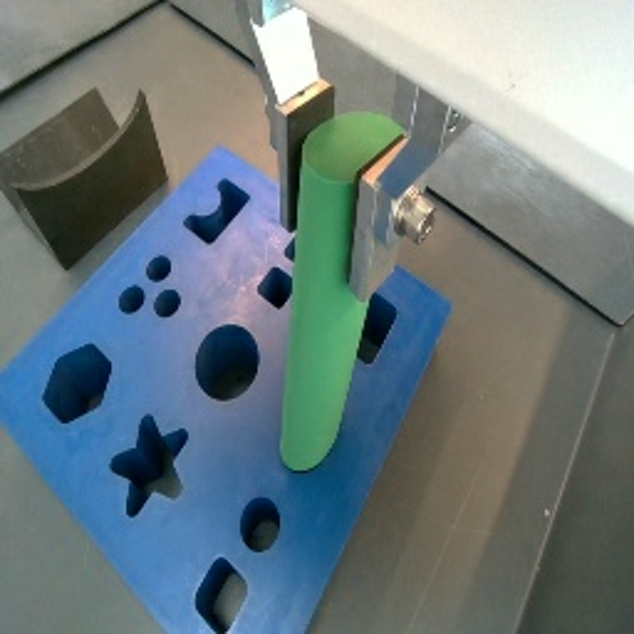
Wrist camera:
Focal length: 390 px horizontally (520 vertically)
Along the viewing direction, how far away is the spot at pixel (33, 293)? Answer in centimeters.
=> 34.2 centimeters
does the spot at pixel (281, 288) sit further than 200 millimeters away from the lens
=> yes
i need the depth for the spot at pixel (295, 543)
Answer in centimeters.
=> 21.5 centimeters
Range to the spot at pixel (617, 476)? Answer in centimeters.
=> 24.4 centimeters
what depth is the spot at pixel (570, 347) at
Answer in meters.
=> 0.325 meters
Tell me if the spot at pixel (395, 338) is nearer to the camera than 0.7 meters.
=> yes
